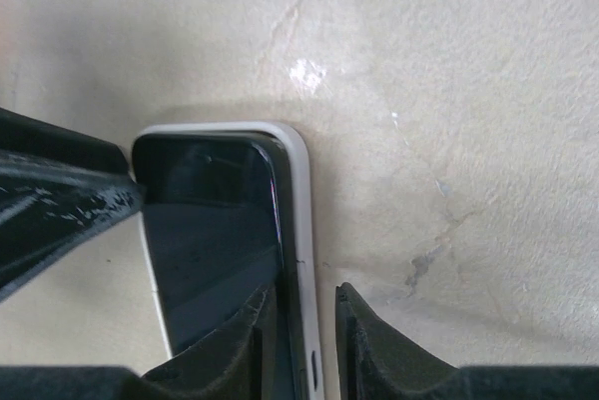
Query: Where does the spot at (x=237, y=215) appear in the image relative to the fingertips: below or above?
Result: above
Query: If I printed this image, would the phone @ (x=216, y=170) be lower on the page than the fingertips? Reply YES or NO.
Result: NO
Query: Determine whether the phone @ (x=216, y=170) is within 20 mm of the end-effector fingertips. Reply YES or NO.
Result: NO
